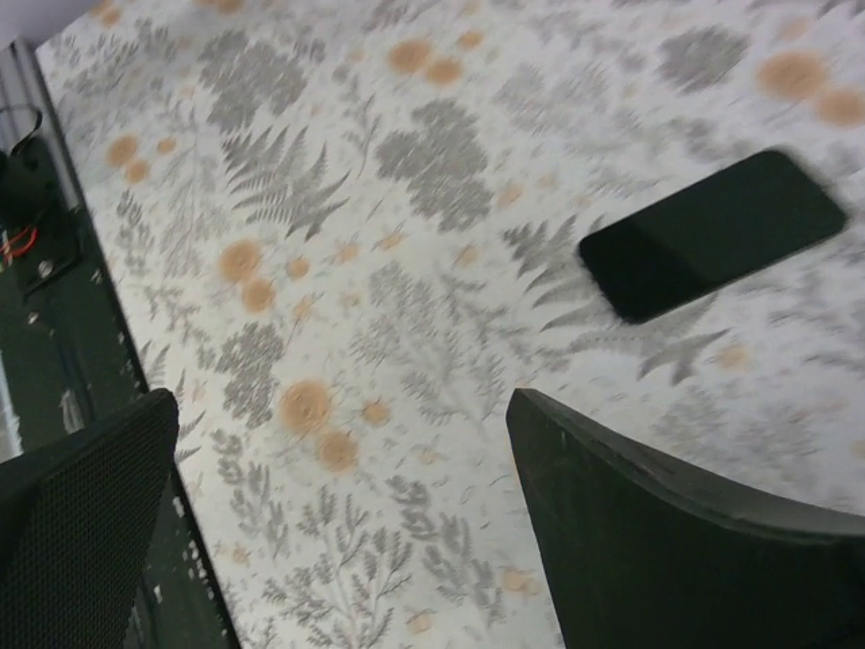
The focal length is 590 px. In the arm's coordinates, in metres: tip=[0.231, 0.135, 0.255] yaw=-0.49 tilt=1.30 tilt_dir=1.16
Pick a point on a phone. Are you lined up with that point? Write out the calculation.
Phone: at (757, 212)
Where the gripper would land if it went straight down: (470, 512)
Offset right in the picture ≈ 0.199 m
Offset up in the picture ≈ 0.173 m
Picture right, in the arm's axes = (cos(yaw), sin(yaw)) = (cos(-0.49), sin(-0.49)) = (0.882, -0.471)
Picture up, in the arm's axes = (-sin(yaw), cos(yaw)) = (0.471, 0.882)
Move = offset right · picture right + offset up · picture up = 0.199 · (0.882, -0.471) + 0.173 · (0.471, 0.882) = (0.257, 0.059) m
Goal = tip + move = (0.231, 0.135) + (0.257, 0.059) = (0.488, 0.194) m
Length of the move = √(0.257² + 0.059²) = 0.264 m
Lined up (within 0.02 m)? 0.264 ≥ 0.02, so no
